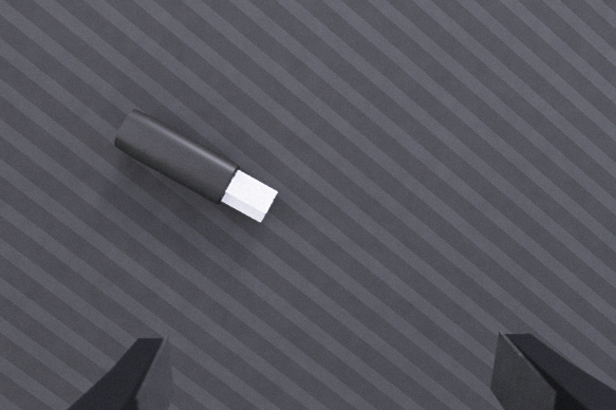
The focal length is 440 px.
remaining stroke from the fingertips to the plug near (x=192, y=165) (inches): 2.2
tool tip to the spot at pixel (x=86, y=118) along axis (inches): 2.8
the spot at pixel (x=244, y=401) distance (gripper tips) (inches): 2.9
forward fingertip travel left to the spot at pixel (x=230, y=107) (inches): 3.0
